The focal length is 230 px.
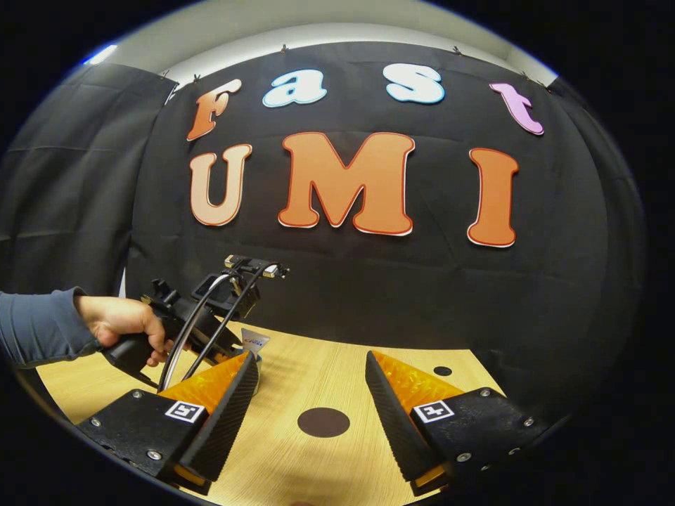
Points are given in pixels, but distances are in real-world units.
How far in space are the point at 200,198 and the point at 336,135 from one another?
527 millimetres

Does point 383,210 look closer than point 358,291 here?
Yes

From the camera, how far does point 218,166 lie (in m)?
0.643

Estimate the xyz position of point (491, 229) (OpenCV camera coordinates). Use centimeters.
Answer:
(40.7, -7.2, 48.9)

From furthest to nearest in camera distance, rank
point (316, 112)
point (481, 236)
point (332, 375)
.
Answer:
point (316, 112), point (481, 236), point (332, 375)

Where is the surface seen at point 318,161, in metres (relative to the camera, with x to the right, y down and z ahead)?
(-0.046, -0.280, 0.558)

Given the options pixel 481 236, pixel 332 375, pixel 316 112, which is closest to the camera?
pixel 332 375

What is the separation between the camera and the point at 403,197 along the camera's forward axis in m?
0.525

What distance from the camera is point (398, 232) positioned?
0.545 meters

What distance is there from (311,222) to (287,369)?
1.406 ft

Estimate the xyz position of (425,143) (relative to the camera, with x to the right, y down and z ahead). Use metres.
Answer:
(0.239, -0.323, 0.492)

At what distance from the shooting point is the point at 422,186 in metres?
0.512

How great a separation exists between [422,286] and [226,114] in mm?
946

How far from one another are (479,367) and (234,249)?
2.781 feet

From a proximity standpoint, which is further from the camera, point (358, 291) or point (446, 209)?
point (358, 291)

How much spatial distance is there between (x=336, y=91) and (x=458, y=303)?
2.600 feet

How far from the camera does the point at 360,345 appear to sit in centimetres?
63.3

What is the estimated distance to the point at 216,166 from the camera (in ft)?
2.113

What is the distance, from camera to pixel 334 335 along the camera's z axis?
646mm

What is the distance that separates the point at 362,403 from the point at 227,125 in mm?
1011

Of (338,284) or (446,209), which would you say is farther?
(338,284)

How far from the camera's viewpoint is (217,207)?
658 mm

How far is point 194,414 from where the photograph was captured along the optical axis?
5.2 centimetres
